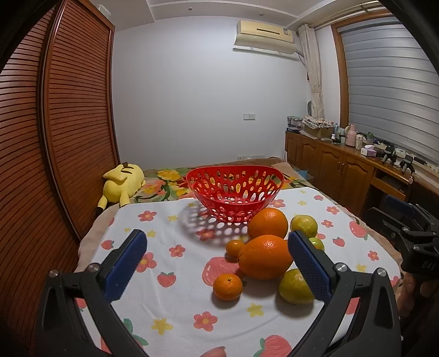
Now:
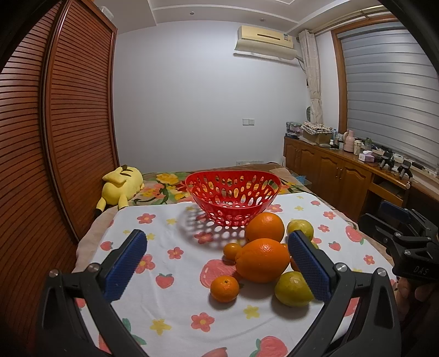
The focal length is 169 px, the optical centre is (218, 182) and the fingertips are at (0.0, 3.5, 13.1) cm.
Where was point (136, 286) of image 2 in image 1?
[137, 284]
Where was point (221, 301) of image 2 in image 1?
[224, 300]
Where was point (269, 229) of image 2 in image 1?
[272, 225]
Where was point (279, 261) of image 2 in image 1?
[284, 258]
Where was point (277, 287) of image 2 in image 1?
[281, 285]
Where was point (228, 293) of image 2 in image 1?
[231, 291]
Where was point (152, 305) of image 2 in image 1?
[152, 303]
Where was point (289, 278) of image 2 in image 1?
[294, 275]
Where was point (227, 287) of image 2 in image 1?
[230, 285]
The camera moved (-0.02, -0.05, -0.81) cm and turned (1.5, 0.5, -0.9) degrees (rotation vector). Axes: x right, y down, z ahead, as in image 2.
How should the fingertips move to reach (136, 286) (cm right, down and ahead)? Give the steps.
Match in image 1: (137, 284)
Lens distortion: too large to triangulate
Estimated depth: about 23.6 cm
Right of the camera: about -14.8 cm
Down from the camera: about 18.7 cm
From the fingertips = (right, down, depth) - fingertips = (-14.8, 18.7, 23.6) - (0.0, 3.5, 13.1) = (-14.8, 15.2, 10.5) cm
If I closed now, would that point be between the fingertips? no
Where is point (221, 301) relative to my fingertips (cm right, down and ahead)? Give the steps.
Match in image 1: (224, 300)
Lens distortion: too large to triangulate
Estimated depth: about 21.3 cm
Right of the camera: about 0.5 cm
Down from the camera: about 18.5 cm
From the fingertips = (right, down, depth) - fingertips = (0.5, 18.5, 21.3) - (0.0, 3.5, 13.1) = (0.5, 15.0, 8.2) cm
If I closed now, would that point be between the fingertips? no
